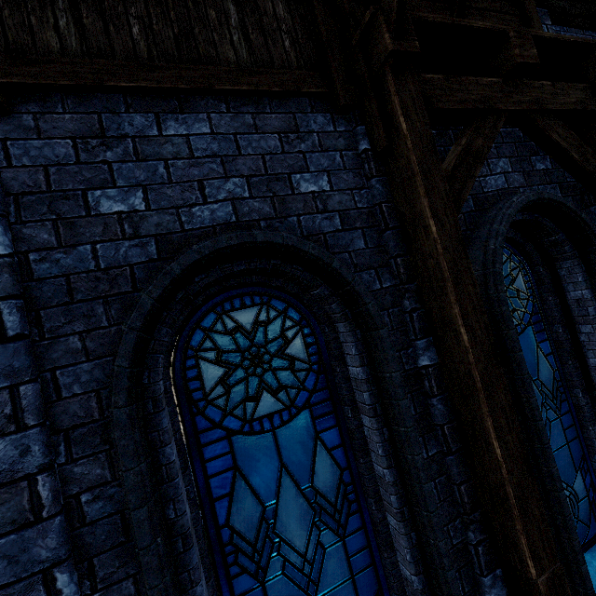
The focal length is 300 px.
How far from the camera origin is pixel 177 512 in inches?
70.3

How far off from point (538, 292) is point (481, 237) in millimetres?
1657

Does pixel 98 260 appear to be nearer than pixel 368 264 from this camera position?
Yes

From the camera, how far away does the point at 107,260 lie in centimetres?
192

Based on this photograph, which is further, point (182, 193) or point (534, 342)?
point (534, 342)

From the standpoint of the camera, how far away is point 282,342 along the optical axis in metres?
2.61

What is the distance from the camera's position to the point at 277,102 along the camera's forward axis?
2486 millimetres

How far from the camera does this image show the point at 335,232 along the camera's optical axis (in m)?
2.48

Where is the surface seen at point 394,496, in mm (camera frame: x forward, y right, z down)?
(2252, 728, 1502)

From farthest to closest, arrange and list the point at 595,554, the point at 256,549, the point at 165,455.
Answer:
the point at 595,554, the point at 256,549, the point at 165,455

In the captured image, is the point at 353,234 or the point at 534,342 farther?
the point at 534,342

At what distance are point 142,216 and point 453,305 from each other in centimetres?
233

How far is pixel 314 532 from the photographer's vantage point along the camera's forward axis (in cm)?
247

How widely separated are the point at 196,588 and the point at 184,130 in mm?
2991

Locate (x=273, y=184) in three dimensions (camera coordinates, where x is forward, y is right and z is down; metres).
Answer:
(2.36, -0.20, -0.90)

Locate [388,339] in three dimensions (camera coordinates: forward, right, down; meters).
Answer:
(2.17, 0.66, 0.30)

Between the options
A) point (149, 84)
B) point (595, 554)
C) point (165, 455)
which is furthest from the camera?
point (595, 554)

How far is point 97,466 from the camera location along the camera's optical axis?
68.7 inches

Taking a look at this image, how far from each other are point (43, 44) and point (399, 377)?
3.27 m

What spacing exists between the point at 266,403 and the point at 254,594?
1388 mm

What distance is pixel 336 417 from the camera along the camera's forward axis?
8.77 ft

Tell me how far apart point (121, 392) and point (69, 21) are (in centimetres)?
248

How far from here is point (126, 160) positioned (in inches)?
80.3
